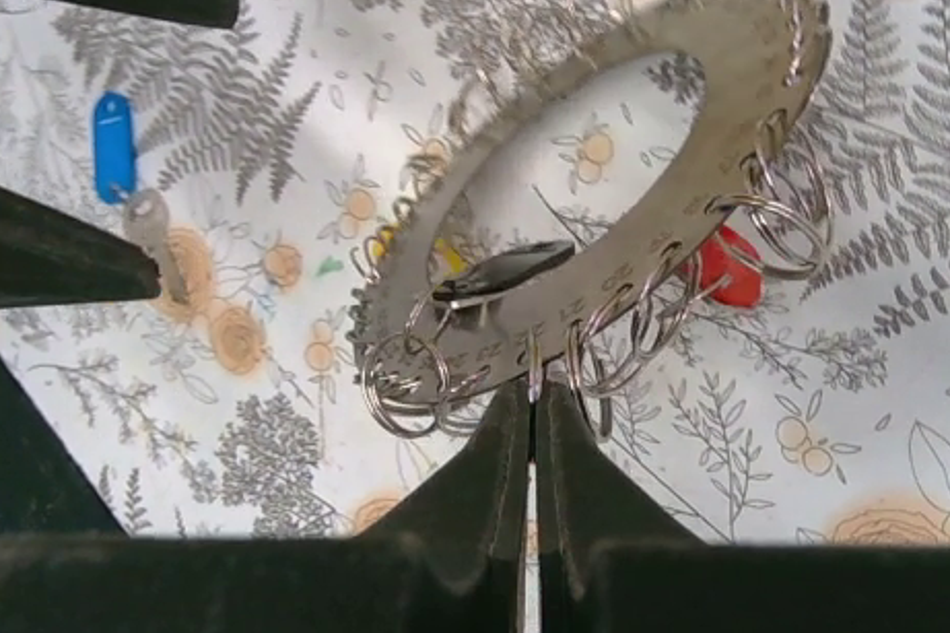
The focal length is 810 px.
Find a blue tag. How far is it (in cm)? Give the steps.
Position in the image: (114, 122)
Opposite edges: (114, 93), (114, 203)
Size in the image = 203 − 93 = 110 px
True size ≈ 4.8 cm
Depth = focal length × true size ÷ size in the image = 810 × 4.8 ÷ 110 = 35.3 cm
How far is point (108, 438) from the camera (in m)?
0.364
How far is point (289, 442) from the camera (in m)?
0.319
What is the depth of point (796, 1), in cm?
17.6
